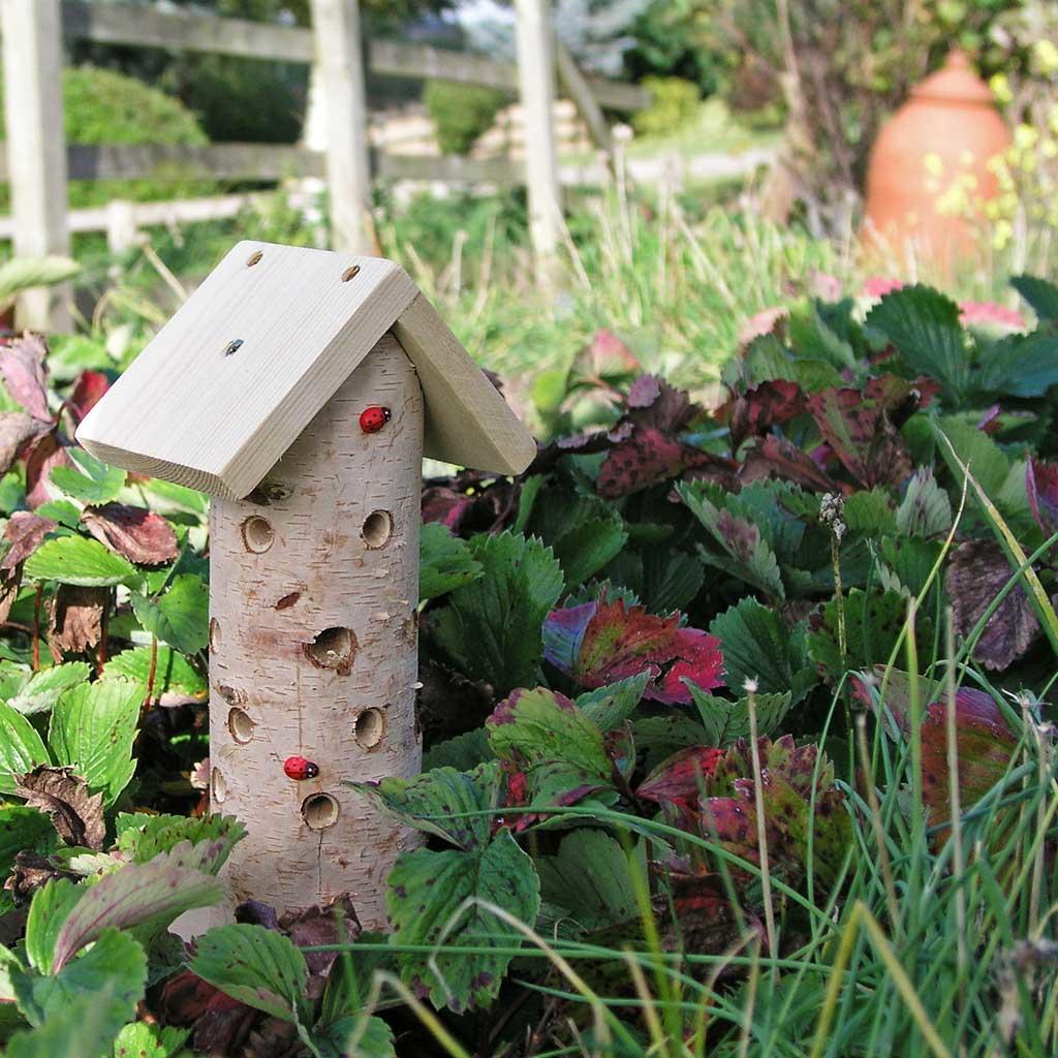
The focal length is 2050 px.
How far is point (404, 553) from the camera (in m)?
0.80
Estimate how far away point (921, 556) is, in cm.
94.5
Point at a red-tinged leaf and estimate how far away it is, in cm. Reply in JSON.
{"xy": [630, 649], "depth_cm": 89.5}
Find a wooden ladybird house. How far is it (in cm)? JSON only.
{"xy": [310, 538], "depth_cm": 77.3}
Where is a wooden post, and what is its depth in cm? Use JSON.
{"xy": [319, 649], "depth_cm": 78.8}
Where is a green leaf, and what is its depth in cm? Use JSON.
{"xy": [460, 918], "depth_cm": 74.9}
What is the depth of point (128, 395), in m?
0.79
